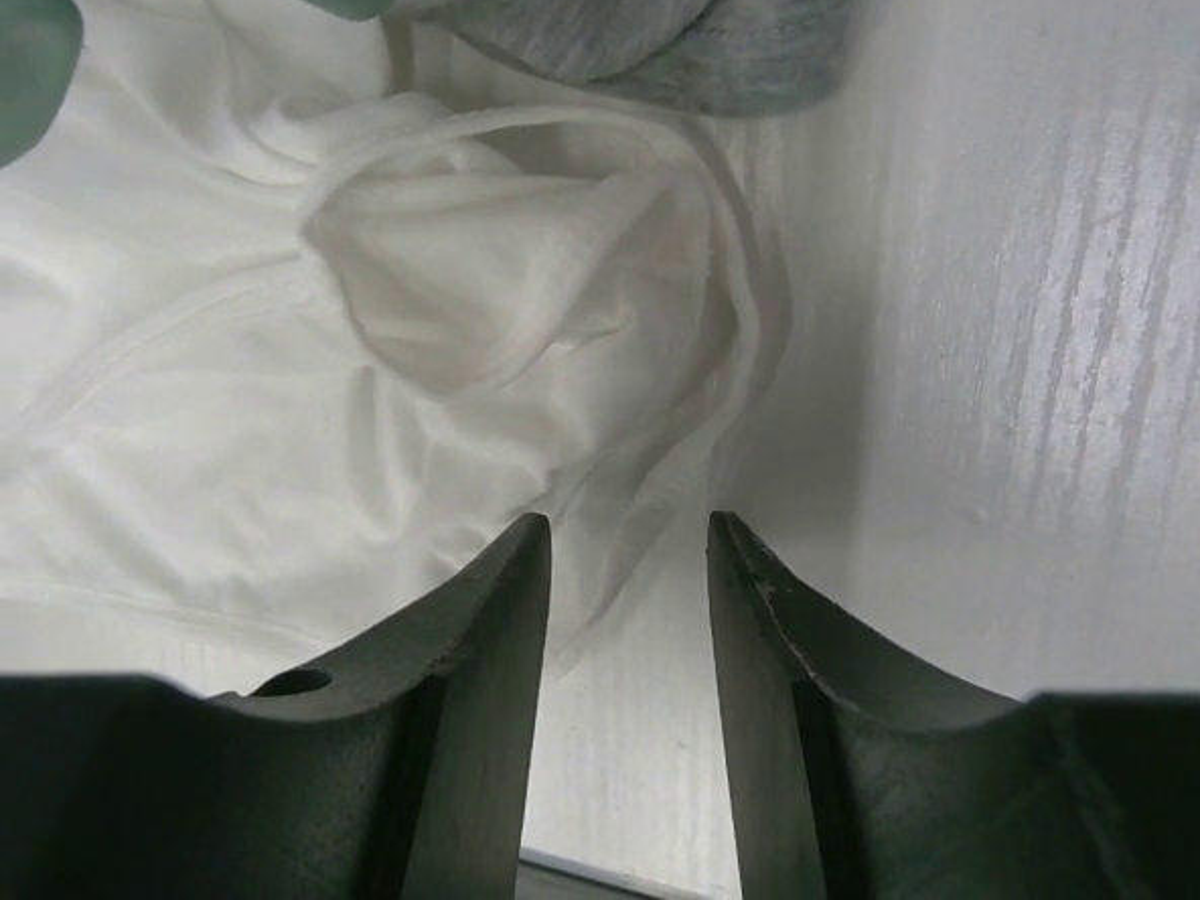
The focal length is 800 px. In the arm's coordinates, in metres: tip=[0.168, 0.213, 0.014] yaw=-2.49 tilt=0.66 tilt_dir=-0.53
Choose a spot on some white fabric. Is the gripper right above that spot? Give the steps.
White fabric: pixel (313, 341)
Where the gripper would land: (631, 524)
Gap right in the image ≈ -0.048 m
Gap up in the image ≈ 0.036 m
Image right, in the arm's axes = (cos(yaw), sin(yaw)) = (cos(-2.49), sin(-2.49)) = (-0.795, -0.606)
Image up, in the arm's axes = (-sin(yaw), cos(yaw)) = (0.606, -0.795)
Move = gap right × image right + gap up × image up = -0.048 × (-0.795, -0.606) + 0.036 × (0.606, -0.795) = (0.060, 0.000) m
New position = tip + move = (0.168, 0.213) + (0.060, 0.000) = (0.228, 0.213) m
Length of the move = √(0.060² + 0.000²) = 0.060 m
Lined up (within 0.02 m)? 0.060 ≥ 0.02, so no
